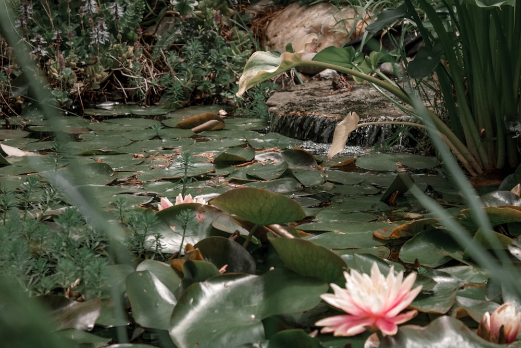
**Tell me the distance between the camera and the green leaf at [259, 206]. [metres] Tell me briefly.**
Roughly 1.34 m from the viewpoint.

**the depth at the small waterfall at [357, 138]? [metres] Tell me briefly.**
Depth: 2.49 m.

